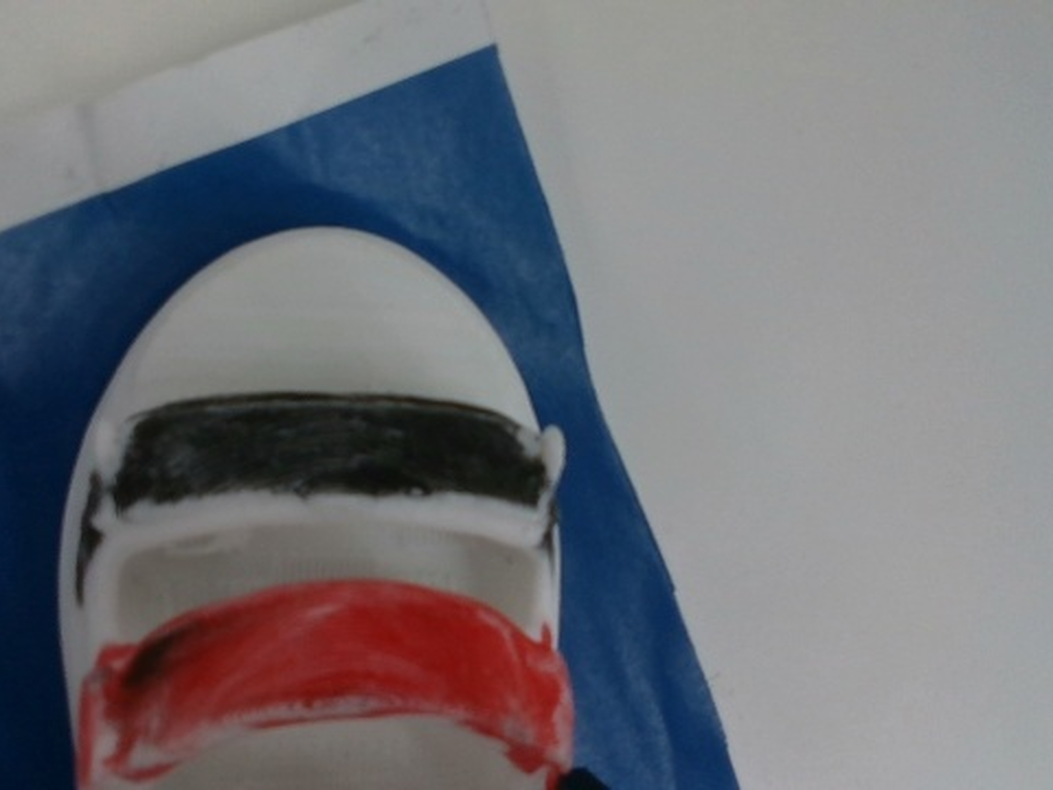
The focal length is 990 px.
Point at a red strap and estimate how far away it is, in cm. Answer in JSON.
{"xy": [325, 650], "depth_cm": 11.3}
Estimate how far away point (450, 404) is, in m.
0.129
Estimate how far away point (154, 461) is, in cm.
11.9
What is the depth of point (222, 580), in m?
0.118
